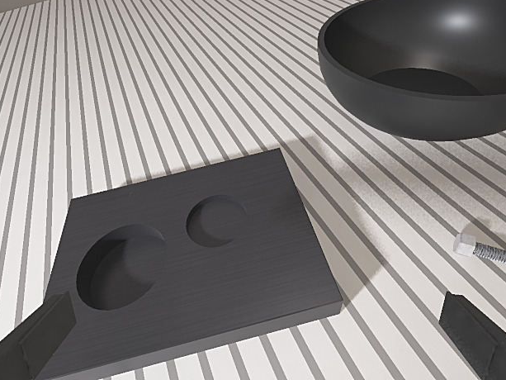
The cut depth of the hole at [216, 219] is 0.004 m.
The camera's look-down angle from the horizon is 50 degrees.
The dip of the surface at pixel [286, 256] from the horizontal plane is 0 degrees.
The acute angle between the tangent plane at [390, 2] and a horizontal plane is 87 degrees.
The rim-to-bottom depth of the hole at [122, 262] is 0.012 m.
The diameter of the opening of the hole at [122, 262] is 0.043 m.
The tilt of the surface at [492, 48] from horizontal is 54 degrees.
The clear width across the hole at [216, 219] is 0.031 m.
